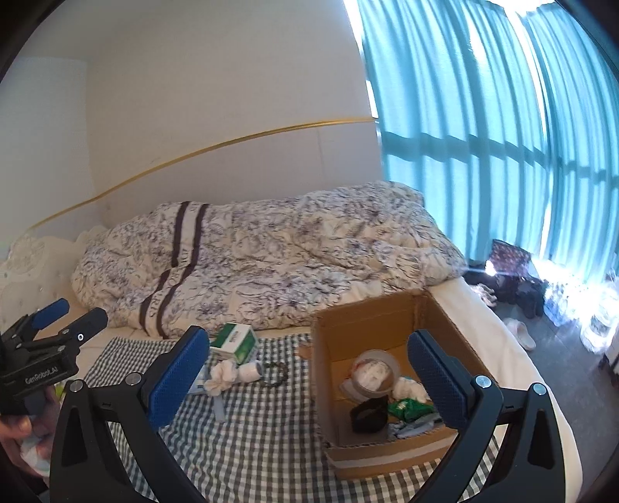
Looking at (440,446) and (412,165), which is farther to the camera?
(412,165)

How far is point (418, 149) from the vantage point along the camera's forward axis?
118.6 centimetres

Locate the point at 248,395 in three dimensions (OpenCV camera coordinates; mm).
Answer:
(-126, 284, 433)

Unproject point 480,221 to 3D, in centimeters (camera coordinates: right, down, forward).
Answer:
(121.4, -27.6, 136.0)

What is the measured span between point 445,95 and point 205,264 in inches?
62.75

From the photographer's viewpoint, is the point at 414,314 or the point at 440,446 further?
the point at 414,314

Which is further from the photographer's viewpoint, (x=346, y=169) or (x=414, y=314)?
(x=346, y=169)

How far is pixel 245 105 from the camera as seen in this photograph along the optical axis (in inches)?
41.68

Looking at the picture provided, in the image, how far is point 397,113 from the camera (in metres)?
1.105

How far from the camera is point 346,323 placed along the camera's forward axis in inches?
16.98

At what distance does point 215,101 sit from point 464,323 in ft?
4.858

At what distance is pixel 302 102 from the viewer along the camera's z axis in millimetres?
1054

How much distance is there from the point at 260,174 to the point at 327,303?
35.45 inches

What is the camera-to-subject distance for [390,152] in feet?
3.973

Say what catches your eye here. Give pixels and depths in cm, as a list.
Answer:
- open cardboard box (371, 321): 43.3 cm
- floral duvet (271, 255): 84.9 cm
- green wrapper (410, 408): 29.6 cm

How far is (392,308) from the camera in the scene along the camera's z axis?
1.385 ft

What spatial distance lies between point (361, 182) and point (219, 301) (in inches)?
37.55

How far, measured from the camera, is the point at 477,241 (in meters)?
1.438
